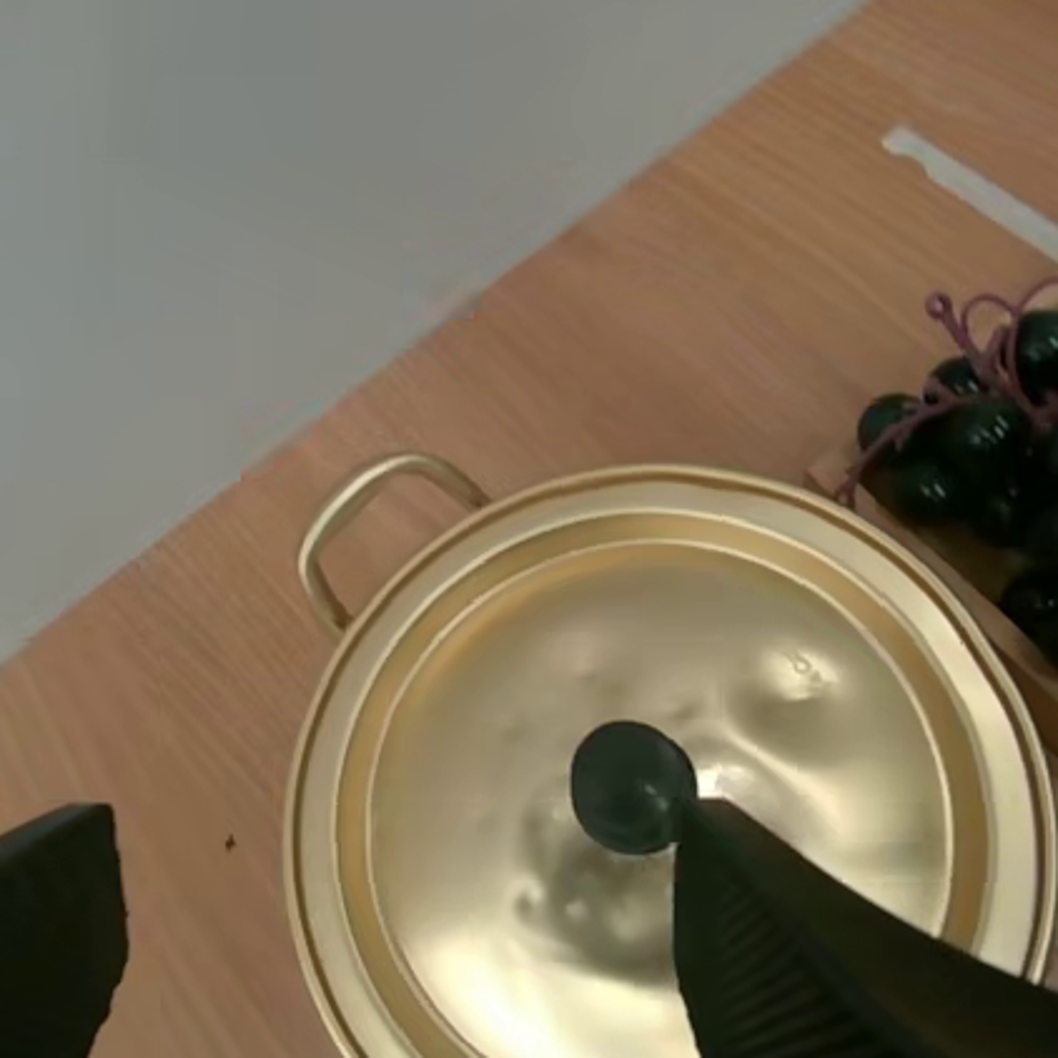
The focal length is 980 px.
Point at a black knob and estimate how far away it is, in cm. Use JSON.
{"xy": [635, 778], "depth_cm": 19.5}
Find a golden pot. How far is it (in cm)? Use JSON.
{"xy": [485, 951], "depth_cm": 21.7}
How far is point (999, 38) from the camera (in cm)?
36.5
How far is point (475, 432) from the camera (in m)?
0.353
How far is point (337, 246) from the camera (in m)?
0.316
